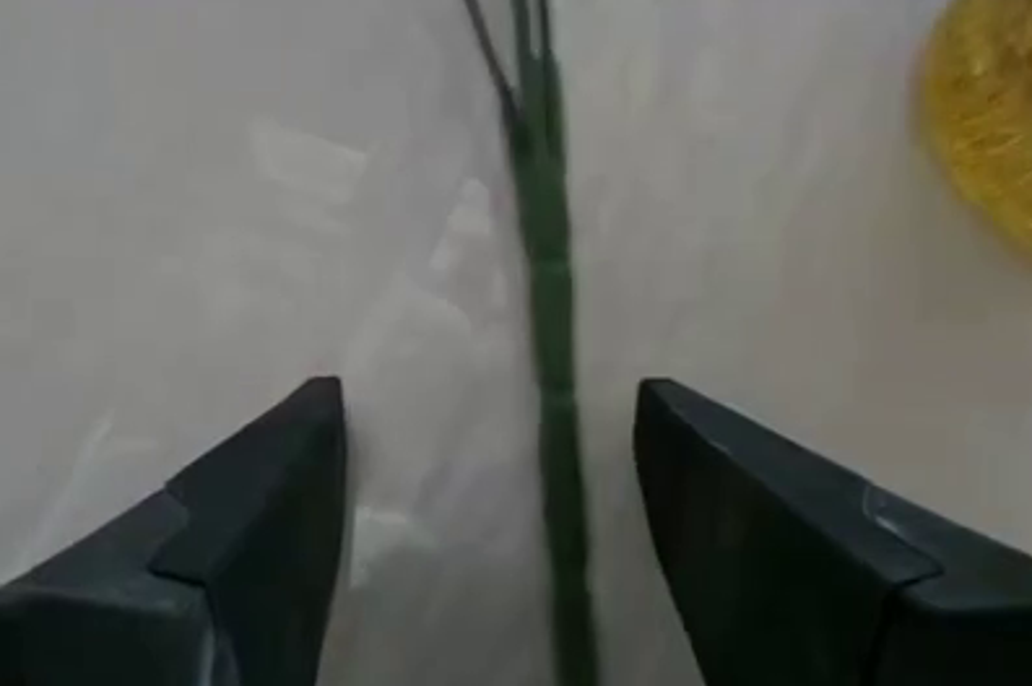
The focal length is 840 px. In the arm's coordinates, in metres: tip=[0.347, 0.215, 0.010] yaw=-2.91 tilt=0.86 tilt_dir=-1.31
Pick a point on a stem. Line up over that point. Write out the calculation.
Stem: at (544, 268)
Going straight down, the gripper lands at: (489, 434)
Error right in the image: about 0.009 m
Error up in the image: about 0.025 m
Image right, in the arm's axes = (cos(yaw), sin(yaw)) = (cos(-2.91), sin(-2.91)) = (-0.973, -0.230)
Image up, in the arm's axes = (-sin(yaw), cos(yaw)) = (0.230, -0.973)
Move = error right * image right + error up * image up = 0.009 * (-0.973, -0.230) + 0.025 * (0.230, -0.973) = (-0.003, -0.026) m
New position = tip + move = (0.347, 0.215) + (-0.003, -0.026) = (0.344, 0.189) m
Distance to move = sqrt((-0.003)^2 + (-0.026)^2) = 0.026 m
Lined up to begin with (within 0.02 m)? 0.026 >= 0.02, so no
